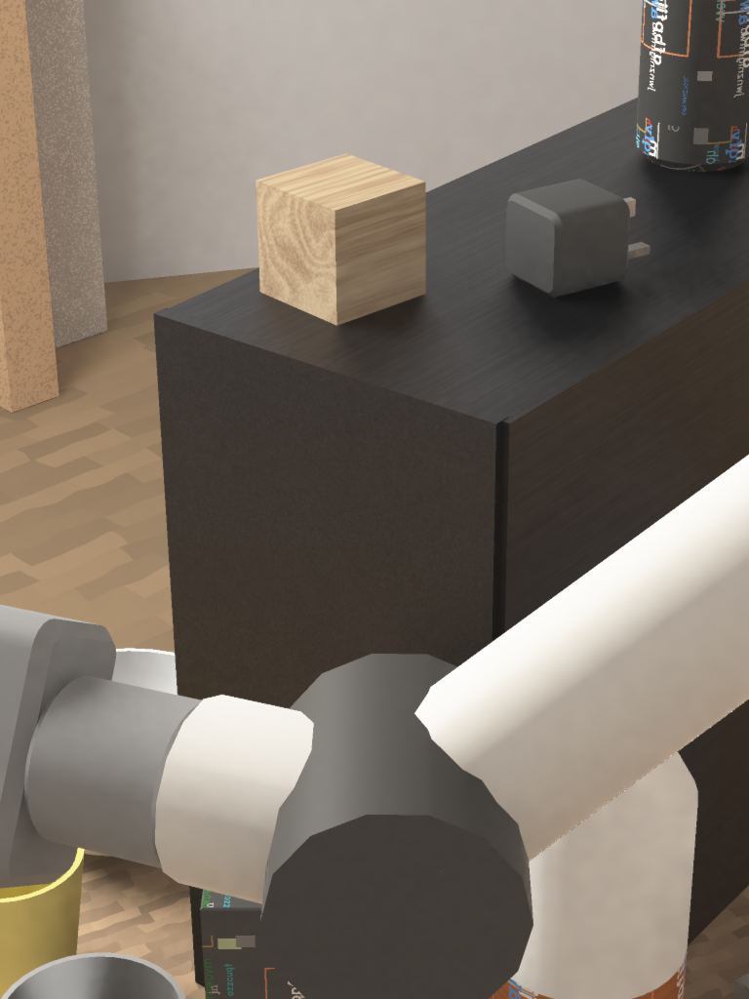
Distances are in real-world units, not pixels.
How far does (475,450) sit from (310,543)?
0.12 metres

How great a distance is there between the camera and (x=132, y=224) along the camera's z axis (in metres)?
3.64

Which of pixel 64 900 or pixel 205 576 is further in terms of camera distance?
pixel 64 900

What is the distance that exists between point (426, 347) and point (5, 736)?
1.000ft

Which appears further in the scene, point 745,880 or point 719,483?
point 745,880

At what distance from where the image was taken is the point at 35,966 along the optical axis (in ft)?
3.57

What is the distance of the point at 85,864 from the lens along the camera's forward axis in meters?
1.23

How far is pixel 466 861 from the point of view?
2.036 ft

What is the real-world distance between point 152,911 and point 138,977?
162mm

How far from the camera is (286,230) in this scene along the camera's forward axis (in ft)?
3.11

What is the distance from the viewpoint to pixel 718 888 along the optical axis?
46.01 inches

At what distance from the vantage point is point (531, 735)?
64.3 centimetres

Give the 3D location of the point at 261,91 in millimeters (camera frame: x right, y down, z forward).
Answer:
(-190, -689, 3588)

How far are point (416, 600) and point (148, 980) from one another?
25.0cm

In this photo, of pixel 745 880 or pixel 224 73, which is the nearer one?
pixel 745 880

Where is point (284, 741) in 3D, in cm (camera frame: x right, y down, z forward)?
(-2.8, 7.6, 66.4)

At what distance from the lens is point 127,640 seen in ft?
8.63
